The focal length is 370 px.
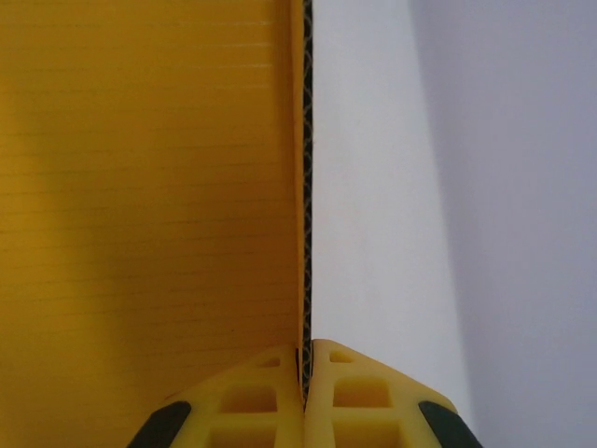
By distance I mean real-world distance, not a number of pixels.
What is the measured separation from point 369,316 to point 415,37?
0.272m

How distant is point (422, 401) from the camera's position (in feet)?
0.206

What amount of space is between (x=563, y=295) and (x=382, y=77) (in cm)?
29.7

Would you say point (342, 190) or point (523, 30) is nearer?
point (342, 190)

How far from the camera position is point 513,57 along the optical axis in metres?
0.331

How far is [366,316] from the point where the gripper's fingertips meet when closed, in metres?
0.200

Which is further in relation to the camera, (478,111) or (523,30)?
(478,111)

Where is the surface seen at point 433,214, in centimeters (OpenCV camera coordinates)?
(14.1, -1.0, 38.5)

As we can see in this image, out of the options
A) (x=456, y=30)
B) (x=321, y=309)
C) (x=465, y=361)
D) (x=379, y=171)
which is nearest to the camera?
(x=321, y=309)

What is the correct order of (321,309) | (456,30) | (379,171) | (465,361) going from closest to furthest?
(321,309)
(379,171)
(456,30)
(465,361)

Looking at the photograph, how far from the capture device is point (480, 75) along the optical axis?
13.82 inches

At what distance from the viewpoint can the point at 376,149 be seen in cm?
30.1

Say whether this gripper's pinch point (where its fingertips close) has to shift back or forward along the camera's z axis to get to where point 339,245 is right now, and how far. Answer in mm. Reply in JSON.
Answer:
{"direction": "forward", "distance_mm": 164}

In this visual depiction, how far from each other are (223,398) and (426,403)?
37 millimetres

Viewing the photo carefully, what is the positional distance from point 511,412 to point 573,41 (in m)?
0.436

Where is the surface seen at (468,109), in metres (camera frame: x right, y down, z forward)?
(0.172, -0.116, 0.370)

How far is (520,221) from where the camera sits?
379mm

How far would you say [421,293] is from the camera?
0.361 meters

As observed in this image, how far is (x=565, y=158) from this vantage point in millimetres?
335

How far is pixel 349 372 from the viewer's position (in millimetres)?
74

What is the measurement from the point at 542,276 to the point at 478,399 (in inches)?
8.46

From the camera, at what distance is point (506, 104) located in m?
0.348

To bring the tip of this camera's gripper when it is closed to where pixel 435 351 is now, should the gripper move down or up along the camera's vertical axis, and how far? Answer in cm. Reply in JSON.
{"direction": "down", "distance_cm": 9.9}

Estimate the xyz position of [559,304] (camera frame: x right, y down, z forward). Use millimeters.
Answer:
(277, 87, 386)

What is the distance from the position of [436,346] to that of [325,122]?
0.273m

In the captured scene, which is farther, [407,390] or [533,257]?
[533,257]

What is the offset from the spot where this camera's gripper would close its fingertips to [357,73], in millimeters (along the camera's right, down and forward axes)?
(43, -152, 188)
